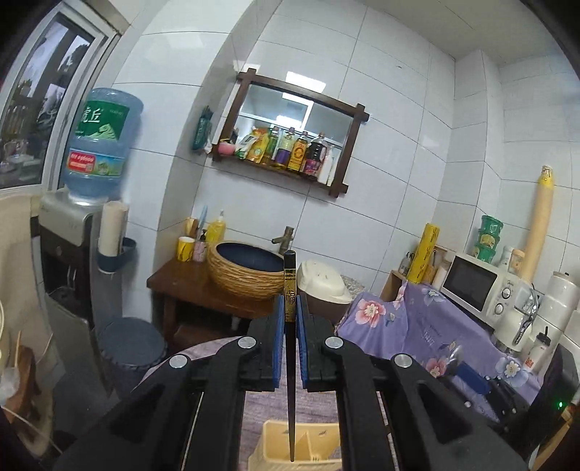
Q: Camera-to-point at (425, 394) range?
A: 0.051 m
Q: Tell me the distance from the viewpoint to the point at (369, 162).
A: 1.182 m
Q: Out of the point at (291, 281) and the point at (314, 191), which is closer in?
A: the point at (291, 281)
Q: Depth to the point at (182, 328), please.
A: 0.884 m
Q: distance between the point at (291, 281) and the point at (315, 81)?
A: 1.334 m
